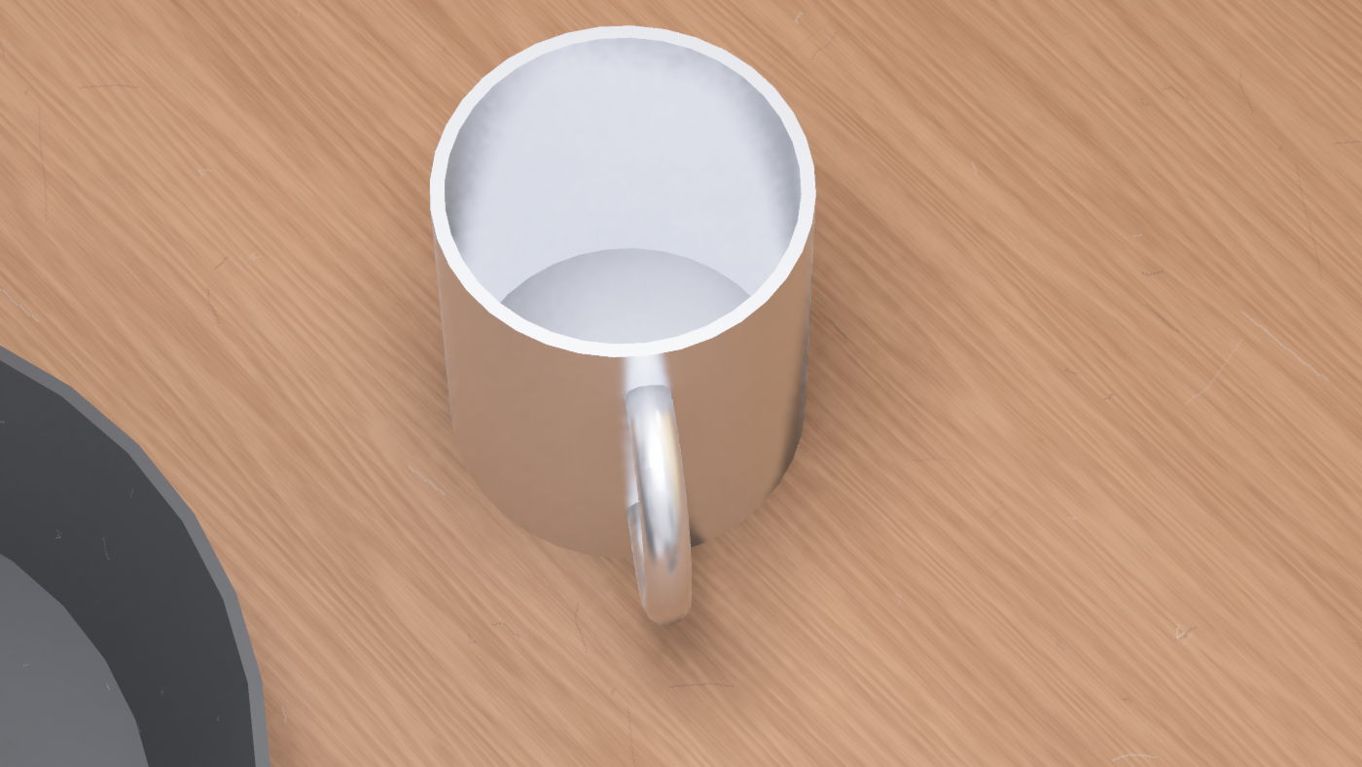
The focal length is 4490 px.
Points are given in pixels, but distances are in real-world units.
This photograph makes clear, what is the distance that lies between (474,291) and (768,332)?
0.062 meters

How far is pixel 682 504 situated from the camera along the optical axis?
918 millimetres

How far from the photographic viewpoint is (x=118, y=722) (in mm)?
970

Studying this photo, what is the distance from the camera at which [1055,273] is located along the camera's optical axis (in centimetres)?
103.0

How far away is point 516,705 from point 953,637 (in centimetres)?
9.7

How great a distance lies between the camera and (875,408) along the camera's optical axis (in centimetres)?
101.3

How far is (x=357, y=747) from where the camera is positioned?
0.973m

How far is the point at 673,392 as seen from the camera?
93.0 centimetres

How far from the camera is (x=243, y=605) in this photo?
0.990 m

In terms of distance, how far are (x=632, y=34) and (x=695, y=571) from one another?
12.4 centimetres

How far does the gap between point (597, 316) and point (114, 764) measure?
0.152 metres

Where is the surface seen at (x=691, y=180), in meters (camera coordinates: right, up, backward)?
(0.002, 0.045, -0.997)

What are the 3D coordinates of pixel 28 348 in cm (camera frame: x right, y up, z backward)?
(-14.8, 0.8, -102.1)

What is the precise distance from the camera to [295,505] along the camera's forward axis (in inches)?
39.42

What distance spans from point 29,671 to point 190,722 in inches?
1.84

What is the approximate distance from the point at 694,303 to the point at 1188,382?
11.3 cm

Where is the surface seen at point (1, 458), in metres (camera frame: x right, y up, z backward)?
(-0.148, -0.016, -0.977)

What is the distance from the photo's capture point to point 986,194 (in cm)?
104.0
